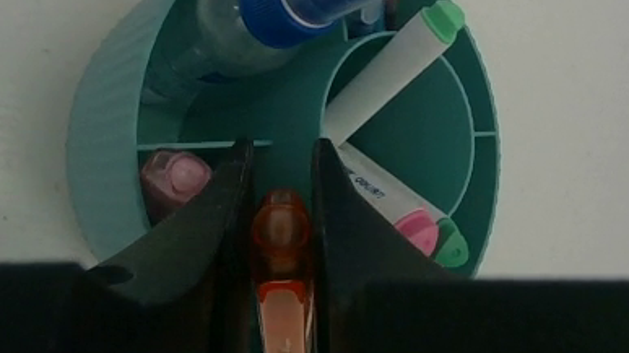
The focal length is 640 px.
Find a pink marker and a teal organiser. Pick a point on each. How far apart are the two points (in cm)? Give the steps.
Pink marker: pixel (173, 176), depth ≈ 16.6 cm
Teal organiser: pixel (433, 135), depth ≈ 20.8 cm
Difference across the image ≈ 7.6 cm
Depth difference = 20.8 − 16.6 = 4.2 cm
Total distance = √(difference across the image² + depth difference²) = √(7.6² + 4.2²) = 8.7 cm
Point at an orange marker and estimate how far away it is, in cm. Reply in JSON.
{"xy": [281, 257], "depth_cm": 11.4}
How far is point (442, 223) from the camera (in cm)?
17.1
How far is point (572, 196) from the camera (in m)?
0.431
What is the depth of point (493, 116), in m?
0.245
